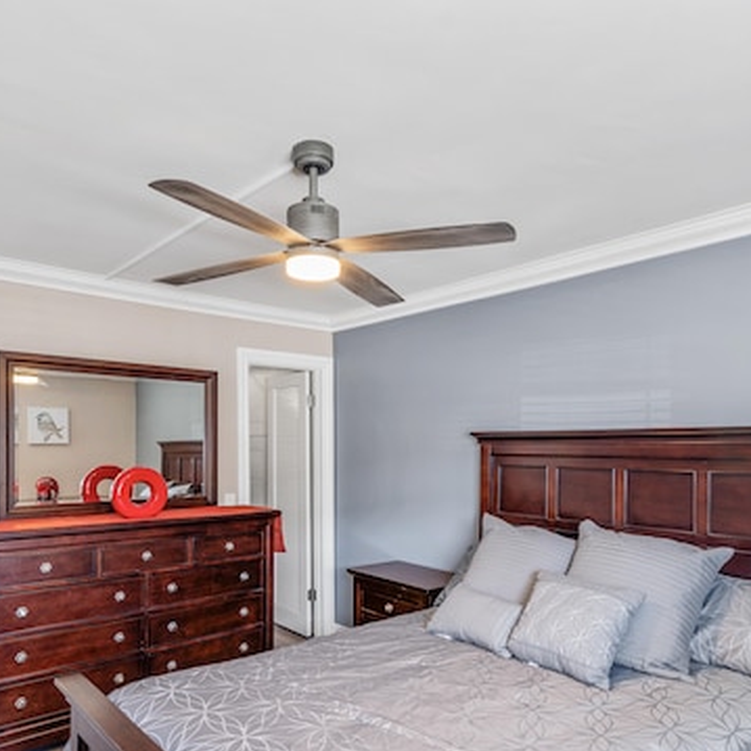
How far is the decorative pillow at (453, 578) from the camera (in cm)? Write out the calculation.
Endpoints: (476, 544), (437, 606)
Physical size ≈ 37.3 cm
Size in the image = sqrt((476 - 437)^2 + (606 - 544)^2) = 73 px
Focal length ≈ 620 px
Distance = focal length * physical size / size in the image = 620 * 37.3 / 73 = 316.8 cm
